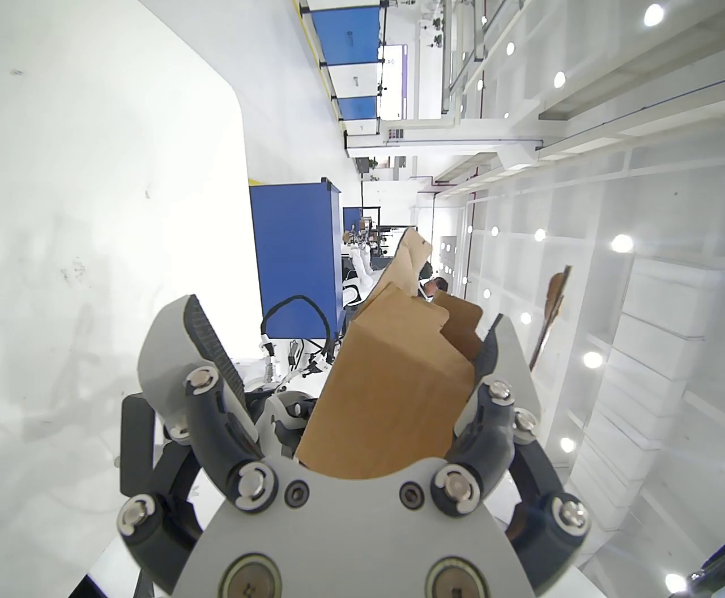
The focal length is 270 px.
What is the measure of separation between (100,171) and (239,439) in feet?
1.132

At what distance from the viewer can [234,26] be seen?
178.7 centimetres

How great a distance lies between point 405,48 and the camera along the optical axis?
5399 mm

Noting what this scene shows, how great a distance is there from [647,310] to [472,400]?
17.229 ft

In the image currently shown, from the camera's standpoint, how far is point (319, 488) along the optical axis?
61 mm

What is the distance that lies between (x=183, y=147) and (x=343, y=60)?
5.213 metres

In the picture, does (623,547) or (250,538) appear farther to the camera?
(623,547)

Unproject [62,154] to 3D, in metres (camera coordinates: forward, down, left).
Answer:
(0.221, -0.137, 0.262)

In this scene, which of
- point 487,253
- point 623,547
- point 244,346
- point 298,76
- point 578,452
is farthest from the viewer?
point 487,253

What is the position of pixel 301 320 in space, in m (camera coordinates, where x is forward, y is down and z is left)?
(1.141, 0.058, 0.218)

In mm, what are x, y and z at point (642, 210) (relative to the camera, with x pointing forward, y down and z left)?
(3424, -1319, -3978)

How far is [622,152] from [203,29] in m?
5.265

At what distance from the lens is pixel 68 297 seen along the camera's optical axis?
9.24 inches

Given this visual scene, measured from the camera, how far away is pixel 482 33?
4638 mm

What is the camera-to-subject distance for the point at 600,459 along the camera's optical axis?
4232 millimetres

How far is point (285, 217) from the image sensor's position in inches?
40.42

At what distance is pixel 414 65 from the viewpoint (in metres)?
5.498

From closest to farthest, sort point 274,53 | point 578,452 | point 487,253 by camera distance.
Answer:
point 274,53
point 578,452
point 487,253

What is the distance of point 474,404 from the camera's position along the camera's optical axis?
0.088m

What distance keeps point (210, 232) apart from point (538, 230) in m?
6.590

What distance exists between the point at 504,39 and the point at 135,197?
7371 mm

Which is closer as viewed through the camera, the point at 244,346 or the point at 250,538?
the point at 250,538

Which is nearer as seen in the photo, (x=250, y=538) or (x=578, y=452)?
(x=250, y=538)
